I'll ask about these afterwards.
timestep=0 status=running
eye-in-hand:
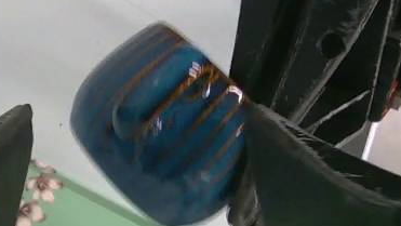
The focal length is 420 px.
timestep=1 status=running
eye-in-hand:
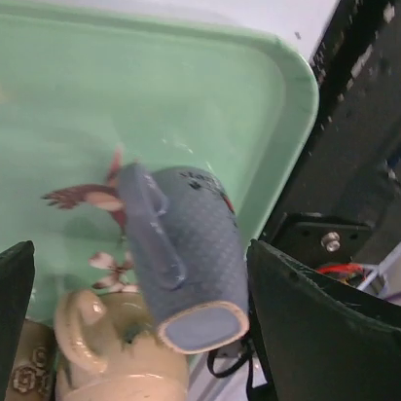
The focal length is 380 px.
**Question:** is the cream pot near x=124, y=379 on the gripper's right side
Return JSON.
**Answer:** {"estimate": false}

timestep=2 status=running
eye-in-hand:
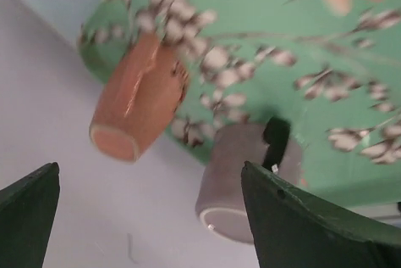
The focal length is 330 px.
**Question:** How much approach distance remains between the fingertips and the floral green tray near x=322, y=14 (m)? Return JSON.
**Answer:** {"estimate_m": 0.108}

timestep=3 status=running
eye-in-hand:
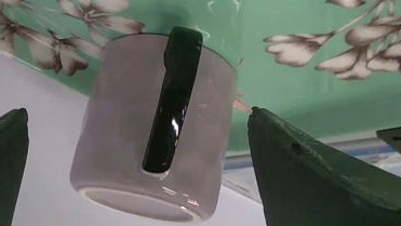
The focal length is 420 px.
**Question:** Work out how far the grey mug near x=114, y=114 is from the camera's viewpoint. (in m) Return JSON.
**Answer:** {"estimate_m": 0.225}

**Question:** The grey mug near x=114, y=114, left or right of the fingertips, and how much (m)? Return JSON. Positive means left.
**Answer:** {"left_m": 0.014}

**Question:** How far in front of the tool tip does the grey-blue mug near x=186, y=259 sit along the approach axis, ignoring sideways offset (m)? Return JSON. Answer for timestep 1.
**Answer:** {"estimate_m": 0.013}

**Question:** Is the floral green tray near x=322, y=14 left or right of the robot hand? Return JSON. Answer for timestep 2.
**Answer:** {"estimate": "right"}

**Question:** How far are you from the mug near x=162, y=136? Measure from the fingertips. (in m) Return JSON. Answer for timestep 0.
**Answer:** {"estimate_m": 0.011}

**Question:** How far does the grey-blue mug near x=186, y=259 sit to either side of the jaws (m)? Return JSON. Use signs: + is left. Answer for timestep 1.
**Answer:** {"left_m": -0.021}

